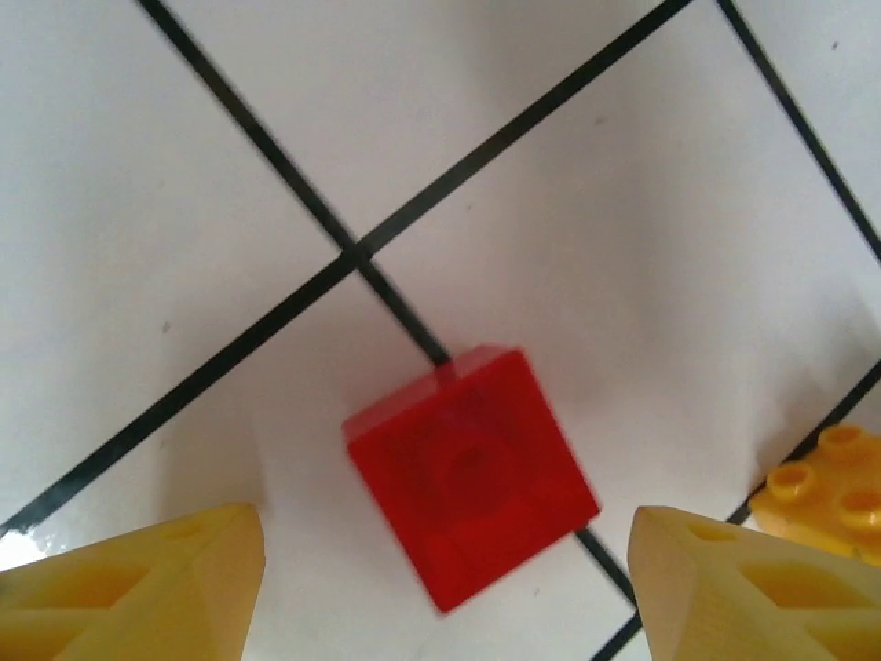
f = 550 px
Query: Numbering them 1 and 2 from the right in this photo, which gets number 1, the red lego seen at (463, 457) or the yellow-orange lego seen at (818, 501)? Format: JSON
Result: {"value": "the yellow-orange lego"}
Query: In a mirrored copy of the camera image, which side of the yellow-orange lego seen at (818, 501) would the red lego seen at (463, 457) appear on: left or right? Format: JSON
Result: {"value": "right"}
